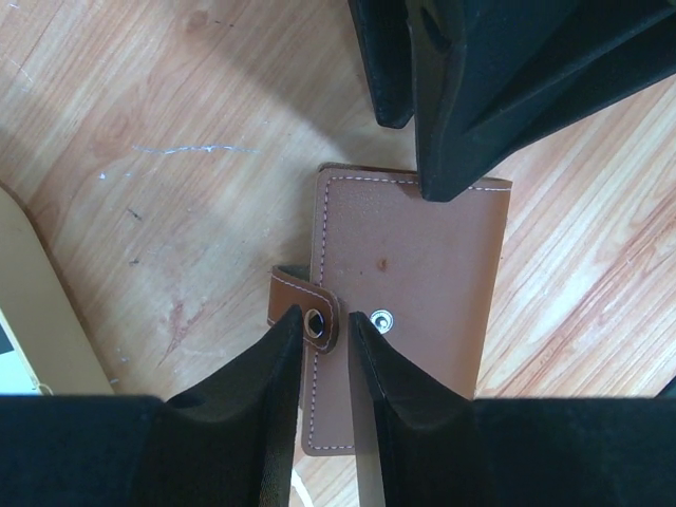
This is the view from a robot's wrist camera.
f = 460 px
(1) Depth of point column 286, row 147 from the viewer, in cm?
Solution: 17.0
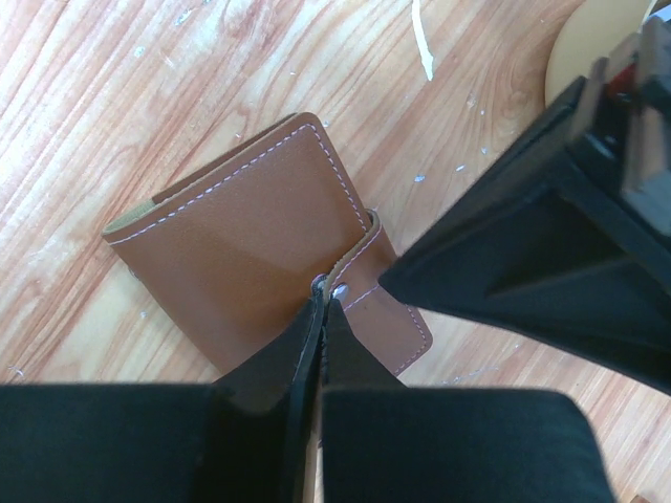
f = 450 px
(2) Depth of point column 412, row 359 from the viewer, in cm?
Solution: 18.1
